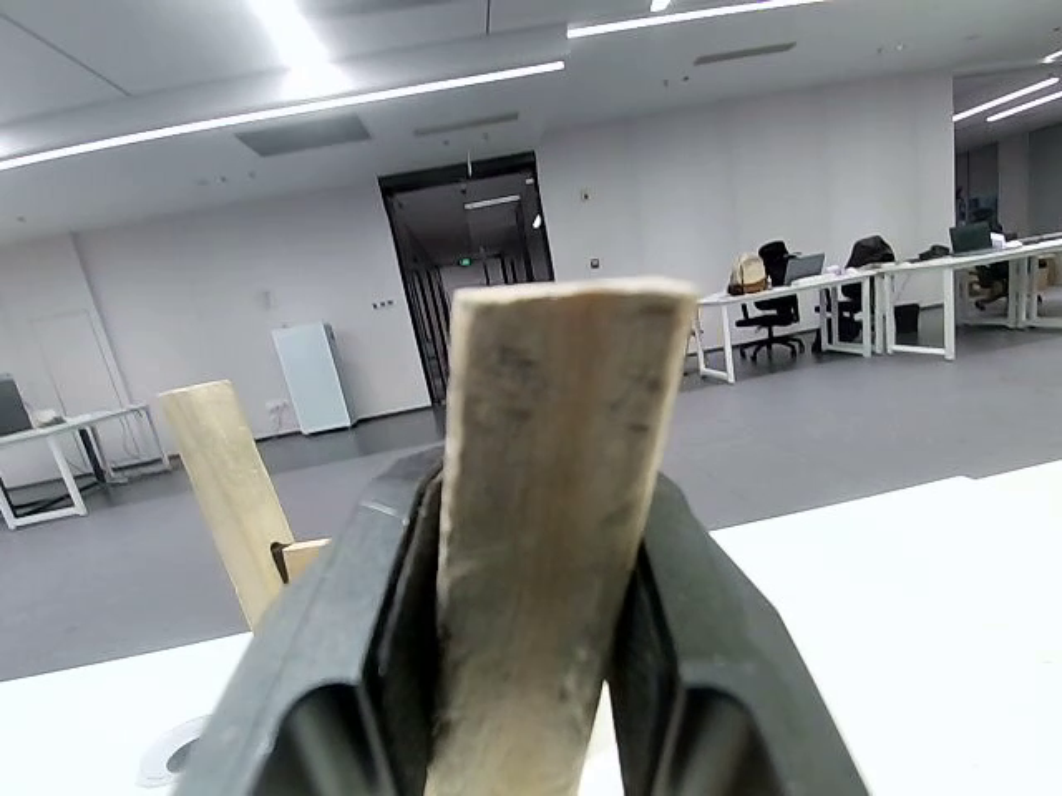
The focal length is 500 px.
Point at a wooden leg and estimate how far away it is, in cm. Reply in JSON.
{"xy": [566, 368], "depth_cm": 5.7}
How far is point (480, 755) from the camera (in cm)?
7.5
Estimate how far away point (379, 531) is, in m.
0.065
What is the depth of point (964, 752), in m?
0.229
